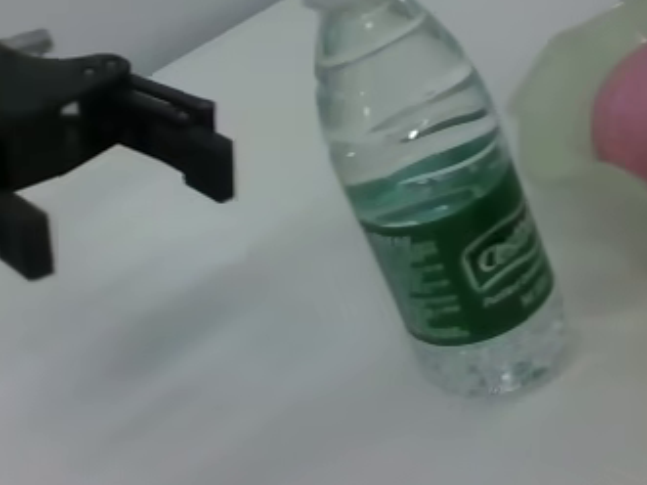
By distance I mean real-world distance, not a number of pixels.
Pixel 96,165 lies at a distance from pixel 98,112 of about 402 mm.
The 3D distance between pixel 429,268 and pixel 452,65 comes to 71 mm.
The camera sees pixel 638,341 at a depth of 435 mm.
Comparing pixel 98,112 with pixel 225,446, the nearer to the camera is pixel 98,112.
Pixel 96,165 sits 787 mm from the camera.
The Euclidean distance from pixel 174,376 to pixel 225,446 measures 67 mm.
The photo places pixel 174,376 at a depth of 534 mm.
